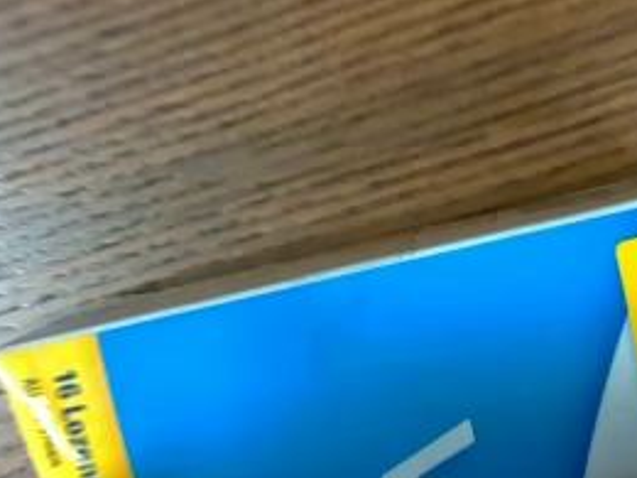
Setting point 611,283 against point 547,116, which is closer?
point 611,283

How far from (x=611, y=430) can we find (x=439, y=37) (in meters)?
0.06

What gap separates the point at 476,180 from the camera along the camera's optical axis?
0.358 feet

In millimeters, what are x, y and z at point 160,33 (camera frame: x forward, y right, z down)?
(115, -20, -28)

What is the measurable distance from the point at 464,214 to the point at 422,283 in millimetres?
32

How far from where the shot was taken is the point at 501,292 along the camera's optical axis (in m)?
0.08

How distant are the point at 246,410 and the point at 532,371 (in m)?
0.03

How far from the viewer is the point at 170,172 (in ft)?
0.39

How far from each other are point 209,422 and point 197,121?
1.79 inches

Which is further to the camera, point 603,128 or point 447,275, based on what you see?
point 603,128

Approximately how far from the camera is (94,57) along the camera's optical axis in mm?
117

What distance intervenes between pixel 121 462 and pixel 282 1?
0.201 feet

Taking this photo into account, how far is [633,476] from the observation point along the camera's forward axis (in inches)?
3.10

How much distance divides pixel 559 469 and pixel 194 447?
3.9 centimetres

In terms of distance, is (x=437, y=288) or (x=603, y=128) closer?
(x=437, y=288)

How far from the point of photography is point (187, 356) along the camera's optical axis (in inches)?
3.42

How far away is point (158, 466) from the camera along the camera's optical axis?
0.09 metres

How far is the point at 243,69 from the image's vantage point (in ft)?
0.37

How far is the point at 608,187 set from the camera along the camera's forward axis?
10.5 cm

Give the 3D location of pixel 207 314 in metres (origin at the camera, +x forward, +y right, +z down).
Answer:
(0.086, -0.011, 0.008)

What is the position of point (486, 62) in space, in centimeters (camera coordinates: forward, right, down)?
(10.6, 2.3, -2.4)
